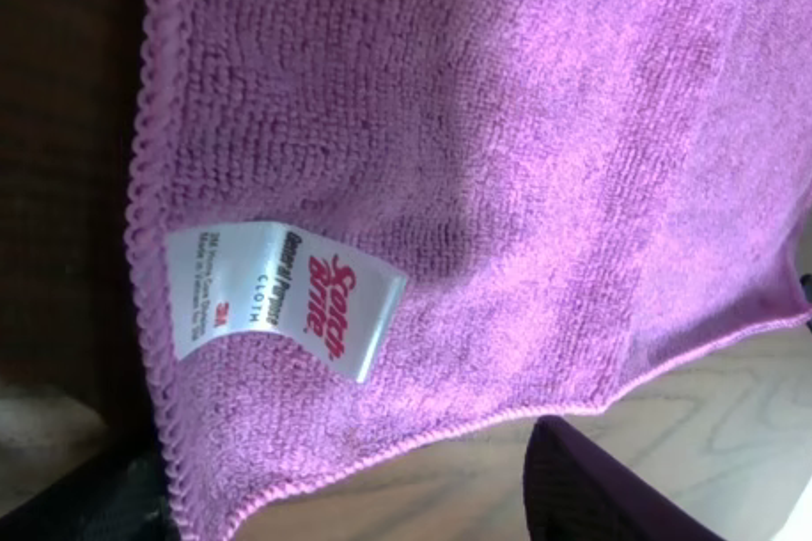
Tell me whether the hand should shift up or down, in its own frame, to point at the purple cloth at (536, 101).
up
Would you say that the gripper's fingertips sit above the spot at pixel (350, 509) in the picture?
yes
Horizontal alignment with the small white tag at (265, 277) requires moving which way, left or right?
left
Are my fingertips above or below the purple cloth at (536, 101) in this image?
below
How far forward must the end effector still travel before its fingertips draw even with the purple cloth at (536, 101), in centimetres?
4.3
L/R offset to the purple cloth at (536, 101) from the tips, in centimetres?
right: 3.7
